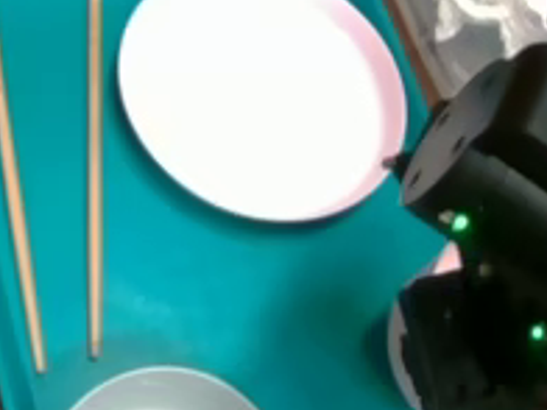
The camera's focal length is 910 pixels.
Question: Which one is more distant from the lens: the spot at (x=138, y=132) or the spot at (x=537, y=230)?
Answer: the spot at (x=138, y=132)

Question: Give the depth of the spot at (x=280, y=238) relative to the camera.
Answer: 54.8 cm

Question: Could you figure out which of the spot at (x=350, y=65) and the spot at (x=110, y=291) is farther away?
Answer: the spot at (x=350, y=65)

Question: I'd like the distance from the camera to the spot at (x=101, y=71).
Answer: 55.7 cm

Question: Between the spot at (x=110, y=291) and the spot at (x=537, y=230), how far is it?
Answer: 29.0 cm

